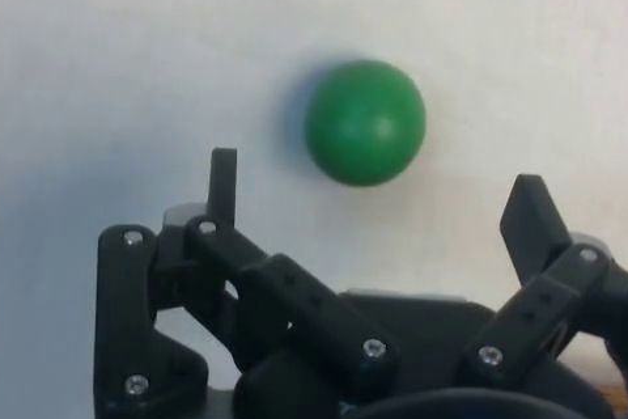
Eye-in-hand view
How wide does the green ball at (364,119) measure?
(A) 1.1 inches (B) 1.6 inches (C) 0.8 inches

(B)

